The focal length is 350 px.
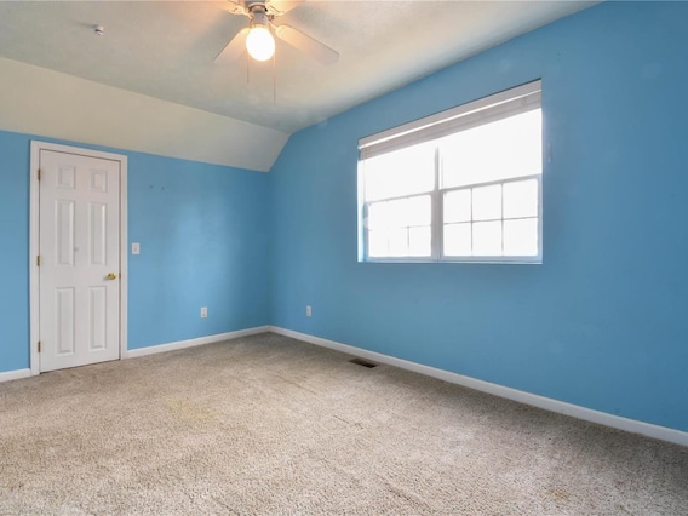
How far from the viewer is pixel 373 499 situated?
1.53m

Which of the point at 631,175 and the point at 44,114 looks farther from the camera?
the point at 44,114

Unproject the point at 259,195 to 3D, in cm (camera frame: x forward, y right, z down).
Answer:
(479, -115, -84)

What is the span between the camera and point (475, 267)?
2795mm

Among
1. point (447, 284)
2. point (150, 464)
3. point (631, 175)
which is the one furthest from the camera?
point (447, 284)

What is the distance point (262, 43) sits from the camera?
1.87 metres

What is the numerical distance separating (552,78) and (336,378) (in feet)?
8.98

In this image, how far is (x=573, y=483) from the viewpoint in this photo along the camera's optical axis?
165cm

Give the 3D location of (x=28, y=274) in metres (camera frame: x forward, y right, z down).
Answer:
(3.08, -2.81, 0.15)

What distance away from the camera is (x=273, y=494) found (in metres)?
1.56

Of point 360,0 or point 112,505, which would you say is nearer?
point 112,505

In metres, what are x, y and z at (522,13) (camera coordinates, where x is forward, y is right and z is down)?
(2.26, 1.12, -1.53)

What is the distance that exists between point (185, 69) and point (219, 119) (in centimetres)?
106

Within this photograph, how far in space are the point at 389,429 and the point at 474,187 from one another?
1.90 m

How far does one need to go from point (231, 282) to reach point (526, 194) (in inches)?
136

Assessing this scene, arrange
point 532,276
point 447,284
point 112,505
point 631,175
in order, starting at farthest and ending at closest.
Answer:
point 447,284 > point 532,276 > point 631,175 > point 112,505

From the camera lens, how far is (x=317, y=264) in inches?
164

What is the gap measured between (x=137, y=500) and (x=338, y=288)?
265cm

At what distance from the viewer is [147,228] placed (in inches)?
150

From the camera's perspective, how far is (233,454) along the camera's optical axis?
1.87 metres

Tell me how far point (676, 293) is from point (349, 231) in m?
2.56

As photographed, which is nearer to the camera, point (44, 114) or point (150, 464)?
point (150, 464)

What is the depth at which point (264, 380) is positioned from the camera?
9.78ft
